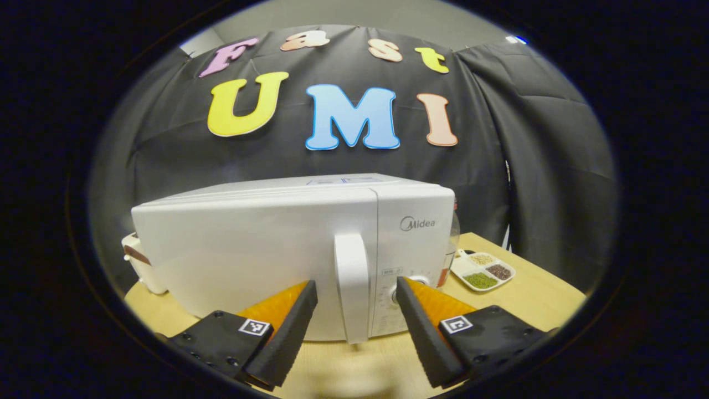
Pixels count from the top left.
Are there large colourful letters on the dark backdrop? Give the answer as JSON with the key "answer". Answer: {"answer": "yes"}
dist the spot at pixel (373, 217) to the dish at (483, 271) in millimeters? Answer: The distance is about 400 millimeters.
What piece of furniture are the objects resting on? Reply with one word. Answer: Table
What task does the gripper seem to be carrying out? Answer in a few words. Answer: Reaching for an appliance's door handle
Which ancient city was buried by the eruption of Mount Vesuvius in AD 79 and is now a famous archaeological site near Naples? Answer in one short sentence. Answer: The city was Pompeii.
